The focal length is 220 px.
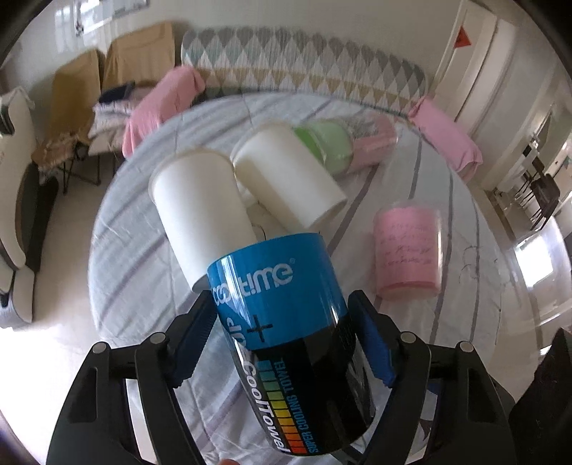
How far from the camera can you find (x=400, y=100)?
109.6 centimetres

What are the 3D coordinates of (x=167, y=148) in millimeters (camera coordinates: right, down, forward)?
(-145, -112, 240)

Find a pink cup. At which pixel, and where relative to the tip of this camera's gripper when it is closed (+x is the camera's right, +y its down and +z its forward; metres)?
(407, 250), offset (0.092, -0.024, 0.011)

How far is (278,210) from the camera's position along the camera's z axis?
161 millimetres

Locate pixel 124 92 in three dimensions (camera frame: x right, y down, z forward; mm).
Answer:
(-826, -762, 756)

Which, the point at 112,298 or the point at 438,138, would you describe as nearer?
the point at 112,298

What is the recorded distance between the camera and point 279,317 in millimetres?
86

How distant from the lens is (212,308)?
106 mm

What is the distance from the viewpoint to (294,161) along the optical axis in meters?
0.16

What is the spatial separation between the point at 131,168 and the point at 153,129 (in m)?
0.54

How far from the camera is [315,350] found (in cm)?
8.2

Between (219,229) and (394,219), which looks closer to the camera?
(219,229)

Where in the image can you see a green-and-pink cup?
[343, 146]

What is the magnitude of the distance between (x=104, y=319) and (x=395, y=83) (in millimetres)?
1633

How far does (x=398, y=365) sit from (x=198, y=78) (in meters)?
1.29

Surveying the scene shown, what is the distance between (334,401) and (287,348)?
34 mm

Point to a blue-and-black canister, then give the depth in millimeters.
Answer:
(286,332), 84 millimeters

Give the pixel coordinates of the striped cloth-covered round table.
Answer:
(464, 321)

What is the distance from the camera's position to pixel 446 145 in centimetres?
94.5

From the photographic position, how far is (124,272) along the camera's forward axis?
156 mm

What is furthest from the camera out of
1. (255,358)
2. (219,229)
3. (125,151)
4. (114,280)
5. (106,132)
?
(106,132)
